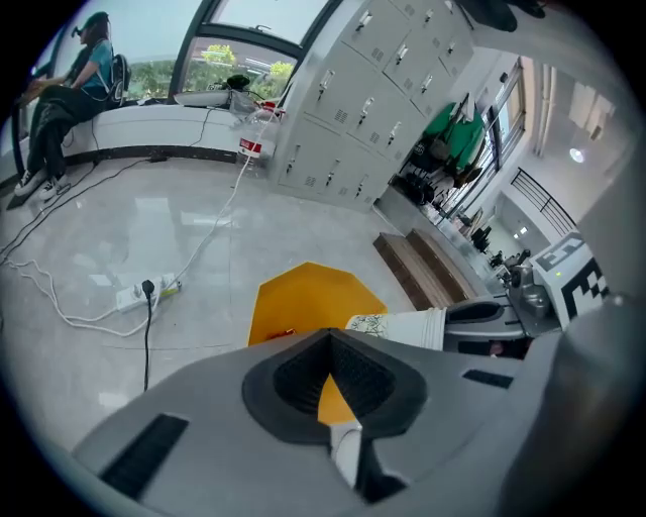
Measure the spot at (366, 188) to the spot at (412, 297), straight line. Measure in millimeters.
920 millimeters.
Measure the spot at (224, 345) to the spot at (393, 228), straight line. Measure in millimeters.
1643 millimeters.
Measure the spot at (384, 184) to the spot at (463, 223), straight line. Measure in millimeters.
4623 millimeters.
